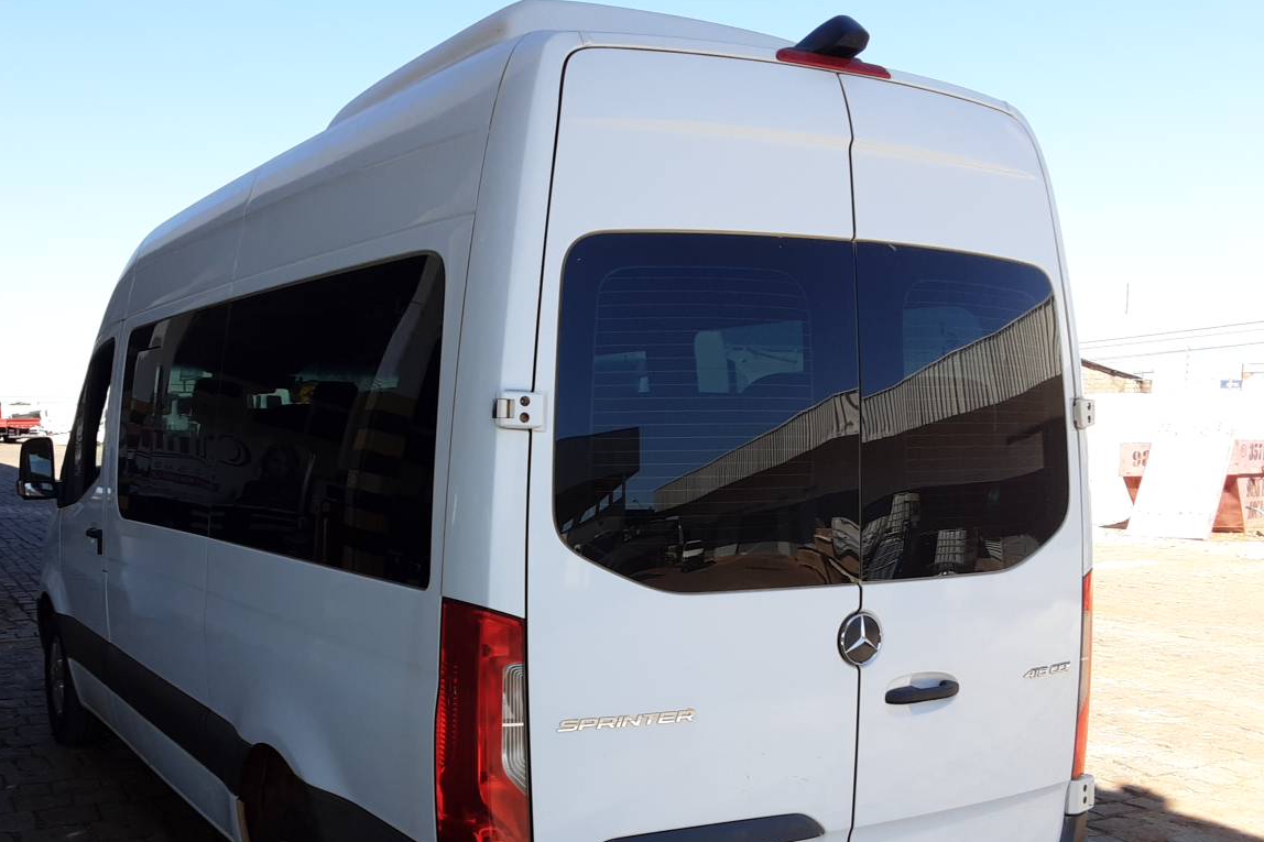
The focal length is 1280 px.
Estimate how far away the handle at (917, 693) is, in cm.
292.8
